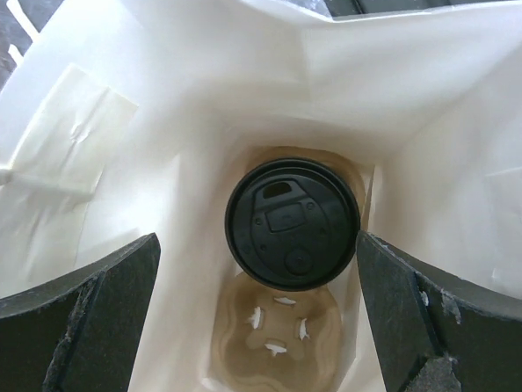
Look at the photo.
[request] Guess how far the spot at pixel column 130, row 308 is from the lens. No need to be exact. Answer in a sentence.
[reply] Along the camera's viewing axis, the spot at pixel column 130, row 308 is 12cm out.
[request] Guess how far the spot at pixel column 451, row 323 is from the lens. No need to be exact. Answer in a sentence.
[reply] Along the camera's viewing axis, the spot at pixel column 451, row 323 is 8cm out.
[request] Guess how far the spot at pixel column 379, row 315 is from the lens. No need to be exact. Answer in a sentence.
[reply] Along the camera's viewing axis, the spot at pixel column 379, row 315 is 12cm out.
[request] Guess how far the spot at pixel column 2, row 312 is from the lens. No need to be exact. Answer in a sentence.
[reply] Along the camera's viewing axis, the spot at pixel column 2, row 312 is 7cm out.
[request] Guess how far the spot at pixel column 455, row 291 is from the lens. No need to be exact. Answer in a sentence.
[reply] Along the camera's viewing axis, the spot at pixel column 455, row 291 is 8cm out.
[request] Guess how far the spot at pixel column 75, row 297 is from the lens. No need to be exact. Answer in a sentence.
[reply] Along the camera's viewing axis, the spot at pixel column 75, row 297 is 8cm out.
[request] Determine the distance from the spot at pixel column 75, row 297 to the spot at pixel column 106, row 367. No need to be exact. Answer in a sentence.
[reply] The actual distance between the spot at pixel column 75, row 297 and the spot at pixel column 106, row 367 is close to 3cm.
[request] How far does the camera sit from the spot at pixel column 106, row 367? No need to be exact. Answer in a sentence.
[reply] The spot at pixel column 106, row 367 lies at roughly 10cm from the camera.
